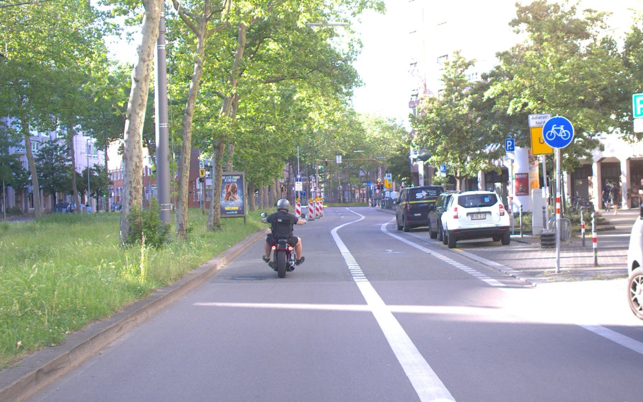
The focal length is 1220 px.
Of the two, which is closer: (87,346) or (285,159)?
(87,346)

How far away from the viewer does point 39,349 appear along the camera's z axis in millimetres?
11006

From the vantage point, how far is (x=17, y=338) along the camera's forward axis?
11.5m

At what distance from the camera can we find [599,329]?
14504 mm

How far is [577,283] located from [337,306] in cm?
551

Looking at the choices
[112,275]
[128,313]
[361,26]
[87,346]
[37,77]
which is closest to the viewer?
[87,346]

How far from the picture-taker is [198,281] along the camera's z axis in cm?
2205

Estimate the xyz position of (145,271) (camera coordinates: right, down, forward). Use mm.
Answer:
(-2819, 1118, 19453)

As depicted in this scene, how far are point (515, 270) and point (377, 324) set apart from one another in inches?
447

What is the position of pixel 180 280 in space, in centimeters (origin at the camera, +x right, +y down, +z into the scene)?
(-243, 137, 2090)

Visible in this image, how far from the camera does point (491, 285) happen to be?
22099 millimetres

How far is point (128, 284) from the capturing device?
16.6m

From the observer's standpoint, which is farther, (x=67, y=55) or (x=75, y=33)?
(x=75, y=33)

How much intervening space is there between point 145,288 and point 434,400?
28.7 feet

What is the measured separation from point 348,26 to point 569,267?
2202cm

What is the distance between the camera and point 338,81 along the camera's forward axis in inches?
2261

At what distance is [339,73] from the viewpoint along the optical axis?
56.1 m

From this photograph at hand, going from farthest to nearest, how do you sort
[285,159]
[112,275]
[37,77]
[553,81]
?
[285,159] → [37,77] → [553,81] → [112,275]

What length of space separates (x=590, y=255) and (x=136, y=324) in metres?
17.5

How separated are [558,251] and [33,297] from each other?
20.5 metres

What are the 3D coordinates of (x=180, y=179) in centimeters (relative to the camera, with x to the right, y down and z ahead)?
(-363, -56, 3132)

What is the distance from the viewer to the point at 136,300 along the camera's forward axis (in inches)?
645
